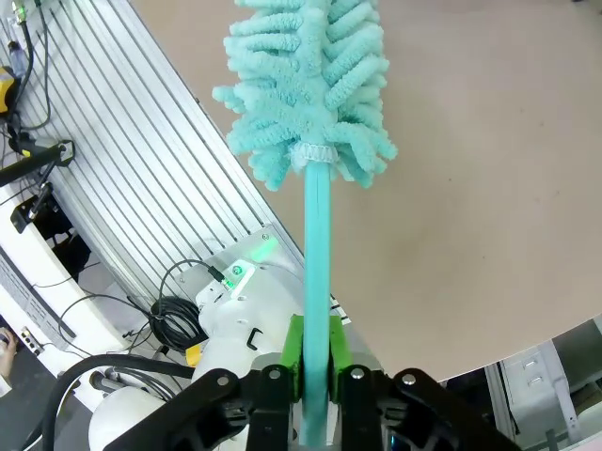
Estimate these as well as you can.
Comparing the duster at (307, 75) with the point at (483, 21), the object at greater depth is the point at (483, 21).
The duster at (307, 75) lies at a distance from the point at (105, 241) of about 71.9 cm.
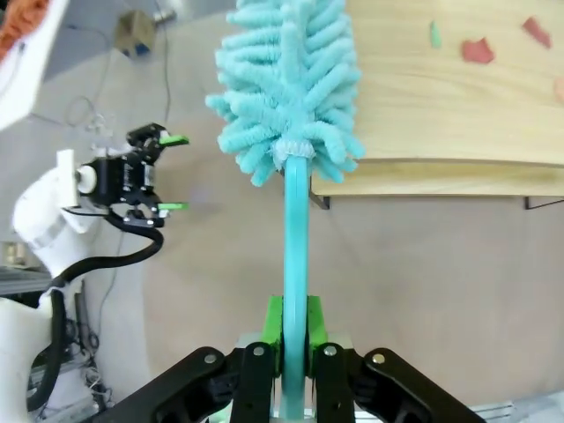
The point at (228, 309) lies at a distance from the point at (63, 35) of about 136.1 cm.
